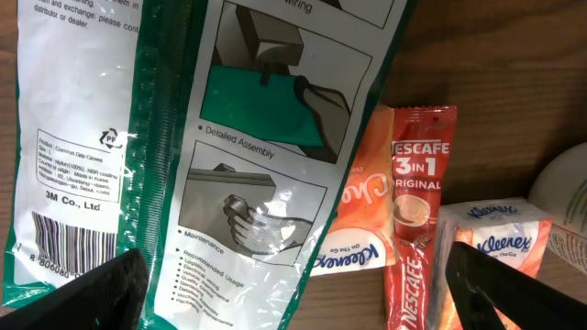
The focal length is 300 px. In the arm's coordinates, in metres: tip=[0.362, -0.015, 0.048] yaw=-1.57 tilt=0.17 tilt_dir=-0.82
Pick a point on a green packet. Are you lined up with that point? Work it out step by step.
Green packet: pixel (190, 170)
Where the gripper would land: (283, 238)
Gap right in the image ≈ -0.034 m
Gap up in the image ≈ 0.025 m
Image right, in the arm's axes = (cos(yaw), sin(yaw)) = (cos(-1.57), sin(-1.57)) = (0.001, -1.000)
Image up, in the arm's axes = (-sin(yaw), cos(yaw)) = (1.000, 0.001)
Move = gap right · image right + gap up · image up = -0.034 · (0.001, -1.000) + 0.025 · (1.000, 0.001) = (0.025, 0.034) m
Target = tip + move = (0.362, -0.015) + (0.025, 0.034) = (0.387, 0.019) m
Distance to move = √(0.025² + 0.034²) = 0.042 m
Lined up (within 0.02 m)? 0.042 ≥ 0.02, so no
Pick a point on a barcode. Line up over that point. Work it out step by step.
Barcode: pixel (78, 247)
Where the gripper would land: (283, 238)
Gap right in the image ≈ -0.087 m
Gap up in the image ≈ -0.012 m
Image right, in the arm's axes = (cos(yaw), sin(yaw)) = (cos(-1.57), sin(-1.57)) = (0.001, -1.000)
Image up, in the arm's axes = (-sin(yaw), cos(yaw)) = (1.000, 0.001)
Move = gap right · image right + gap up · image up = -0.087 · (0.001, -1.000) + (-0.012) · (1.000, 0.001) = (-0.012, 0.087) m
Target = tip + move = (0.362, -0.015) + (-0.012, 0.087) = (0.350, 0.072) m
Distance to move = √((-0.012)² + 0.087²) = 0.088 m
Already lined up (within 0.02 m)? 0.088 ≥ 0.02, so no
